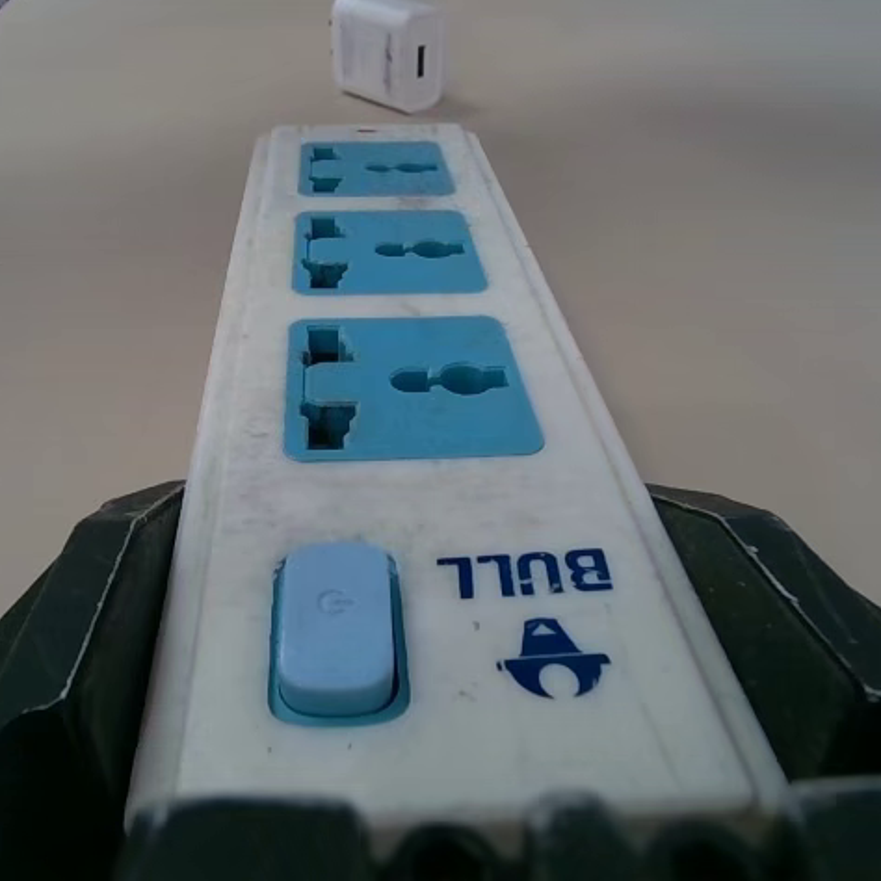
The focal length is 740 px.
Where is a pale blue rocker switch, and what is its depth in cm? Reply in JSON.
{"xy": [333, 629], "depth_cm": 6.8}
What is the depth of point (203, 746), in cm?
6.3
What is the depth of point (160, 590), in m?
0.08
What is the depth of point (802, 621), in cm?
6.4
